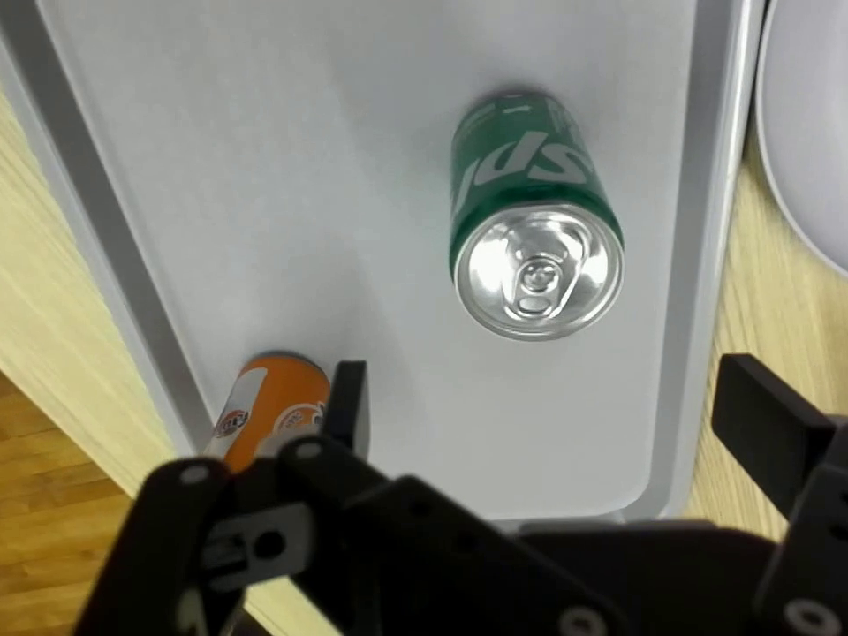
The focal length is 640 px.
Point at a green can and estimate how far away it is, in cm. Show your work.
Location: (534, 226)
Edge pixels: (451, 216), (615, 216)
Apparent size = 615 − 451 = 164 px
Actual size ≈ 5.1 cm
Distance from the camera = focal length × actual size ÷ apparent size = 640 × 5.1 ÷ 164 = 19.9 cm
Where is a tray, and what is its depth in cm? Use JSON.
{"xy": [236, 122], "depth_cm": 28.8}
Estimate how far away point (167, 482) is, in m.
0.103
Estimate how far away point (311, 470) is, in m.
0.107
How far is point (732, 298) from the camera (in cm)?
33.1
